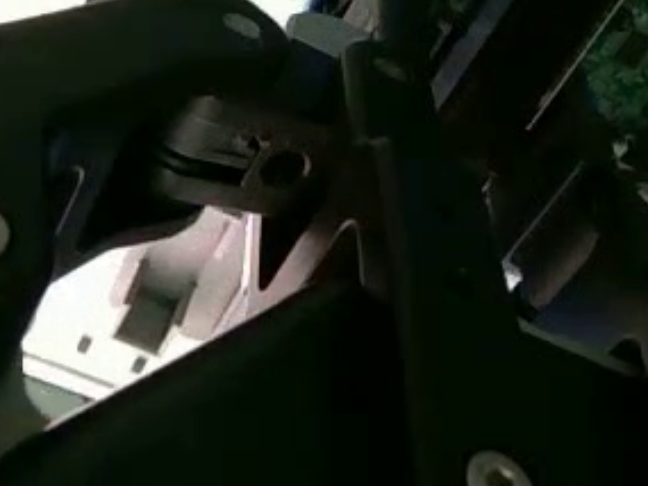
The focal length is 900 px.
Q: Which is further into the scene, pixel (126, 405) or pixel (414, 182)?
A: pixel (414, 182)
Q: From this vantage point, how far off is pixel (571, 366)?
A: around 8.9 cm
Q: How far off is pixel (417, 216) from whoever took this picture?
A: around 8.8 cm
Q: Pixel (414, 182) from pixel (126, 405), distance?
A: around 3.7 cm
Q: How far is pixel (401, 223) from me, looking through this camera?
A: around 8.6 cm
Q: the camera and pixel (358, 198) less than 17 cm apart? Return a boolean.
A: true
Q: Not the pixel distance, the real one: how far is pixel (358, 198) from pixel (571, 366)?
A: around 2.7 cm
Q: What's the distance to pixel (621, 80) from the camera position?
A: around 46.6 cm
